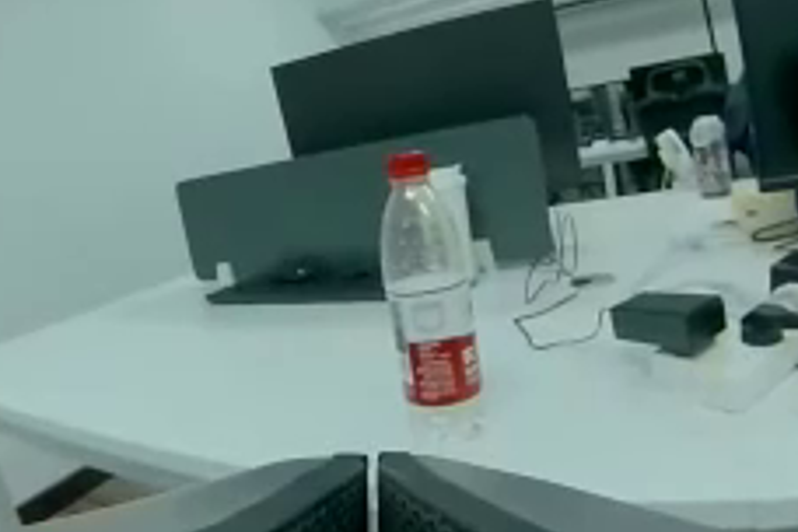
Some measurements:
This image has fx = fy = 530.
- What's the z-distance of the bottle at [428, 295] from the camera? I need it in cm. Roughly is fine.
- I'd say 38 cm.
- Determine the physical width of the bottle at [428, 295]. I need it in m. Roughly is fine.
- Close to 0.07 m.
